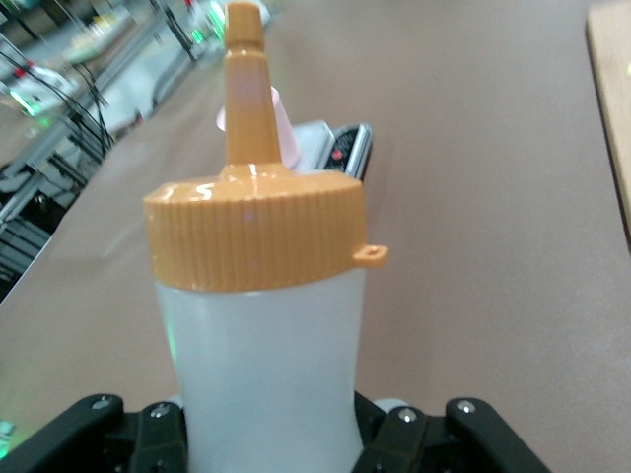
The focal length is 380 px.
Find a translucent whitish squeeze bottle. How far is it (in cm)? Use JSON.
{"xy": [261, 255], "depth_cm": 8.3}
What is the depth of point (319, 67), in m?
0.681
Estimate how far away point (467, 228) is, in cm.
35.9
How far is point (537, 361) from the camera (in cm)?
27.0
